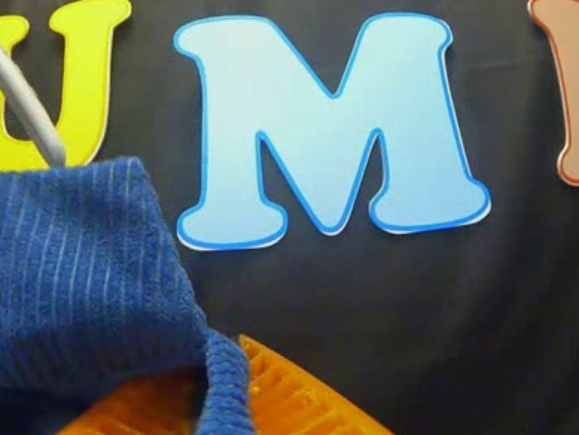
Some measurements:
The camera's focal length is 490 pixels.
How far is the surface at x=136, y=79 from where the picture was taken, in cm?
55.7 cm, roughly.
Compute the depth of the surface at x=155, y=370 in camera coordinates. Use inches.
About 5.0 in from the camera.
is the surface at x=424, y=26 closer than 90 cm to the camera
Yes
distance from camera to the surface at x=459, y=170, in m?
Roughly 0.543 m.
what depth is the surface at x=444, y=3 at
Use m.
About 0.555 m from the camera.
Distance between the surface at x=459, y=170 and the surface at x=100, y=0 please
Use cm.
Looks like 54.8 cm.
